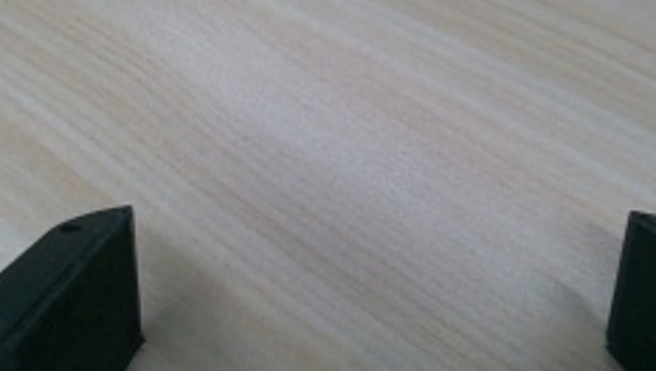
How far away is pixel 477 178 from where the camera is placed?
0.119 m

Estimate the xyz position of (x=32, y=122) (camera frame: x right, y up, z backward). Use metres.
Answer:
(-0.061, 0.013, -0.124)

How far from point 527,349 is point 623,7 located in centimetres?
8.5

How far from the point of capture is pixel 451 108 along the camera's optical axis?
127 mm

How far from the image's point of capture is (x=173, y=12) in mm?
138

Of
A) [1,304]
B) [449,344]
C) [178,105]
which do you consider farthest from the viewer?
[178,105]

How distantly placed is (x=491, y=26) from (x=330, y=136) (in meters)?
0.046

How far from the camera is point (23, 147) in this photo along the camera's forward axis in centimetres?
12.0

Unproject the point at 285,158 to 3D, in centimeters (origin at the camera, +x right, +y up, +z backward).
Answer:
(-0.8, 0.5, -12.1)

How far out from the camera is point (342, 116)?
0.125 m

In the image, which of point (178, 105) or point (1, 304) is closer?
point (1, 304)

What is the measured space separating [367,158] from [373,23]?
0.115 ft

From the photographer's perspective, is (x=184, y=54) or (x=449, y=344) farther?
(x=184, y=54)

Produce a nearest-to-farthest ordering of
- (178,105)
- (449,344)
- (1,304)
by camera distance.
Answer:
(1,304), (449,344), (178,105)

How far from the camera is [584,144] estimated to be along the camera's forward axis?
0.123 metres

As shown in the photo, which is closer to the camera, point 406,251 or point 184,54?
point 406,251

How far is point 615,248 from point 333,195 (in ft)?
0.172

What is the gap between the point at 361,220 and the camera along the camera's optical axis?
0.375 ft

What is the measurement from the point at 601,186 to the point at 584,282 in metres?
0.021

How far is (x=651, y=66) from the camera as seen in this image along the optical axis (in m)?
0.133

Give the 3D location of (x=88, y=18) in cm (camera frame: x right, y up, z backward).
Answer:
(-5.4, 3.8, -13.7)

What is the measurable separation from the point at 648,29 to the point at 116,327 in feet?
0.415

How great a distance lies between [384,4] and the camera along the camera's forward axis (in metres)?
0.140
